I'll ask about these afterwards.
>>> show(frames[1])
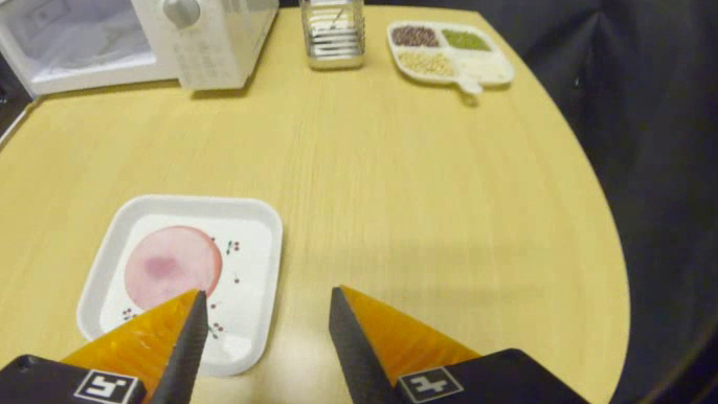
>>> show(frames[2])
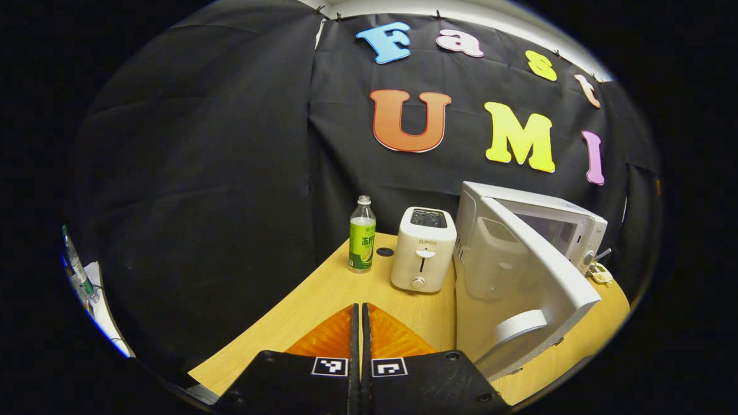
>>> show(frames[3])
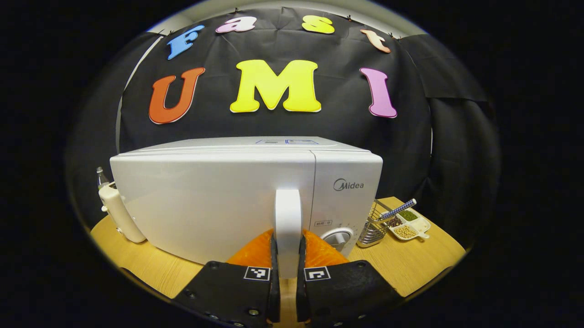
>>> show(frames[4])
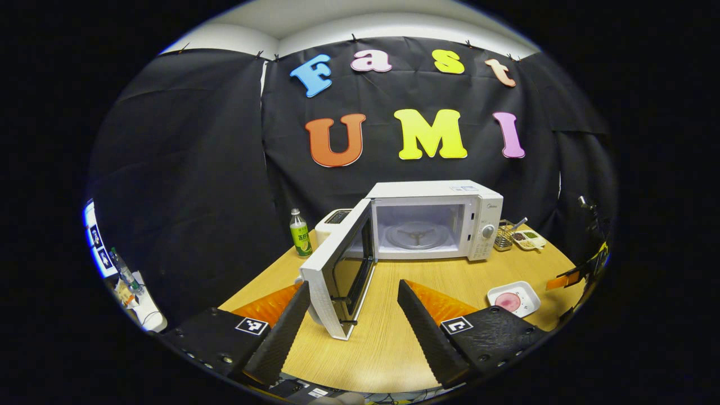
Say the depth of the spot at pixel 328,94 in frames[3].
~50.0cm
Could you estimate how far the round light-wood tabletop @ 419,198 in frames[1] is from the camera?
~28.0cm
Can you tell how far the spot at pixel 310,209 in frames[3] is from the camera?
~12.8cm
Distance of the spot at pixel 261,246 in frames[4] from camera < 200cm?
yes
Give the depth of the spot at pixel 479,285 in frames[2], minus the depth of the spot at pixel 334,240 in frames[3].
10.2cm
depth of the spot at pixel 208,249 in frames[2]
~48.7cm
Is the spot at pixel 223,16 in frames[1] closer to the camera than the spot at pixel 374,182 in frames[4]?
yes
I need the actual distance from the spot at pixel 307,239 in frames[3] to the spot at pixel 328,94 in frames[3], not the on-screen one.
~57.3cm
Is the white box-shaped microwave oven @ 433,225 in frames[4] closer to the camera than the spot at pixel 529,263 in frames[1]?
no
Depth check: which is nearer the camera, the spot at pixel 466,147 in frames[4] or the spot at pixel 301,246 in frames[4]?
the spot at pixel 301,246 in frames[4]
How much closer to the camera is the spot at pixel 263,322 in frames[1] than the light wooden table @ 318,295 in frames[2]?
16.7cm
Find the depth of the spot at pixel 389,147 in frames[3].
~53.8cm
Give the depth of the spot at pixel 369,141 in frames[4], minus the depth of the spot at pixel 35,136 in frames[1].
52.8cm
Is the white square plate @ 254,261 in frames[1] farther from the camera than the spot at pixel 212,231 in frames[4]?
no
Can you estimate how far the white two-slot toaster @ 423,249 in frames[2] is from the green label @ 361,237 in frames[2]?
~13.8cm
